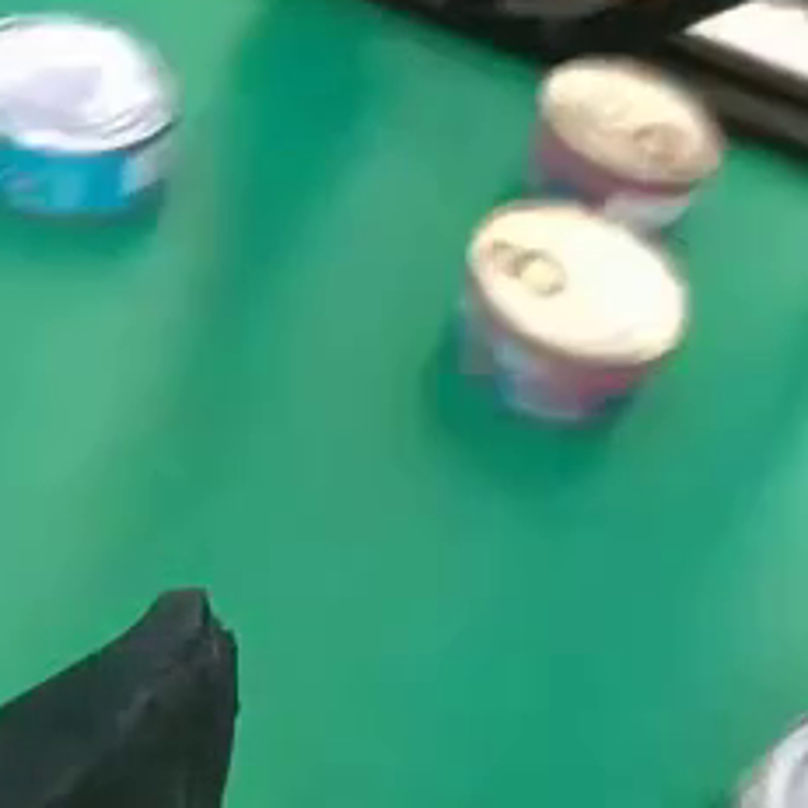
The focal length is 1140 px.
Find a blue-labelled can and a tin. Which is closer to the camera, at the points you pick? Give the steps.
Blue-labelled can: at (61, 89), depth ~ 41.8 cm
Tin: at (627, 148), depth ~ 50.1 cm
Depths: 41.8 < 50.1
Answer: blue-labelled can
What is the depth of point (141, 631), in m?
0.096
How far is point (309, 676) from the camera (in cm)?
34.3
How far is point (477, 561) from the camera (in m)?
0.391
